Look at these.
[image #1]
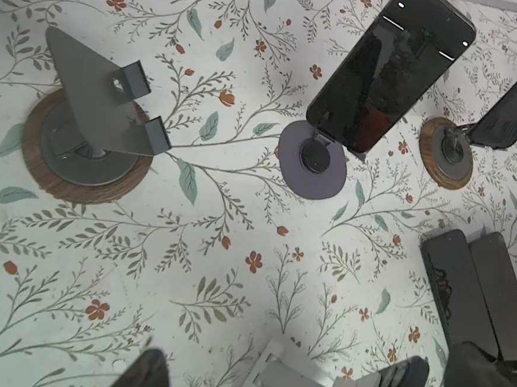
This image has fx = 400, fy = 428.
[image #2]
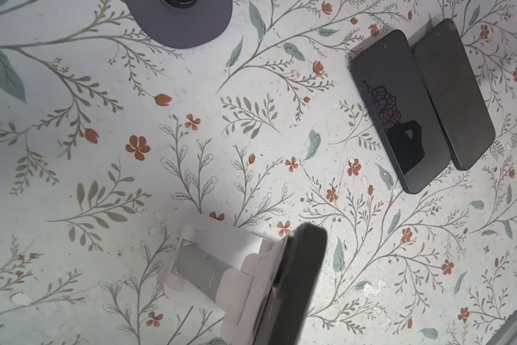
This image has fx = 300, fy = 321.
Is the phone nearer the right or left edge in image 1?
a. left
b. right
b.
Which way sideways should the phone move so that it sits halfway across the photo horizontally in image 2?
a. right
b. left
b.
